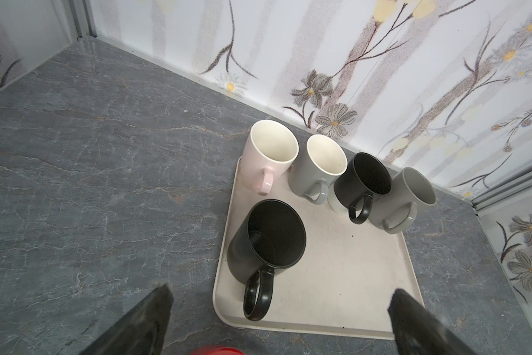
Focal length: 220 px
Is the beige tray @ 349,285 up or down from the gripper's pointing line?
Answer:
down
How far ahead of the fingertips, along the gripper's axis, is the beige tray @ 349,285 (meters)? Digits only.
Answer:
0.186
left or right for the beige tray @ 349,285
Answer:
right
